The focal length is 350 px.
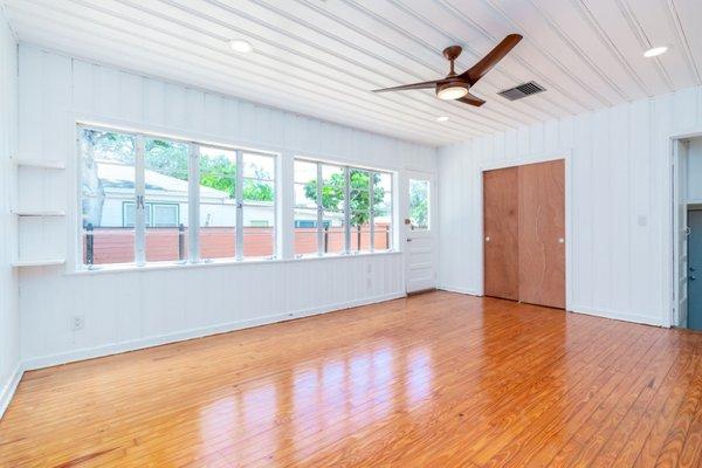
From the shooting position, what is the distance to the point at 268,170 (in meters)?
4.56

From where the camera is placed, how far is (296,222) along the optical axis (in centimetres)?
481

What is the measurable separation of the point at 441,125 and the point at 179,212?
12.3ft

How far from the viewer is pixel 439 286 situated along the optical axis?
6.66 metres

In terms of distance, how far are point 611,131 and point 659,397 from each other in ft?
11.3

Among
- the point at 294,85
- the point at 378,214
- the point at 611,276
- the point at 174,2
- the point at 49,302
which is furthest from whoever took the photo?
the point at 378,214

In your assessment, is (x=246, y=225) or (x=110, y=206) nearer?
(x=110, y=206)

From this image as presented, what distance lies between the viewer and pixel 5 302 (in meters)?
2.46

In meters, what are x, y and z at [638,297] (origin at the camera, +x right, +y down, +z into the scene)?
(3.53, 0.78, 4.34)

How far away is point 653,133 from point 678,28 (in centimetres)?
189

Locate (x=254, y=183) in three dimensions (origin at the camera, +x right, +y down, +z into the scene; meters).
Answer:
(-1.20, -0.64, 4.41)

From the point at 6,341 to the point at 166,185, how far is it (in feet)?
6.14

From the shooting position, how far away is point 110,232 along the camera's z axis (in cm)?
346

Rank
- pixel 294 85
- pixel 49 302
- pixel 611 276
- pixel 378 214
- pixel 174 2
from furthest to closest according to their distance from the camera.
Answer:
pixel 378 214 > pixel 611 276 > pixel 294 85 > pixel 49 302 > pixel 174 2

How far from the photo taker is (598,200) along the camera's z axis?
184 inches

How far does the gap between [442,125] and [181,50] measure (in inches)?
141

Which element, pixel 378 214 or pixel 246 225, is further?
pixel 378 214

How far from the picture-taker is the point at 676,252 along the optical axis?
4090 mm

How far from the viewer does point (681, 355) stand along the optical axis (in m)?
3.21

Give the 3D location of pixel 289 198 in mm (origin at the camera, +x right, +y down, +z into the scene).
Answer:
(-807, -469, 4637)

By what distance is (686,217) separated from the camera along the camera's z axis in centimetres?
452

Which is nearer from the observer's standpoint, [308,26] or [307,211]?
[308,26]

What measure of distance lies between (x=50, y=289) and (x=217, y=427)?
2150 mm
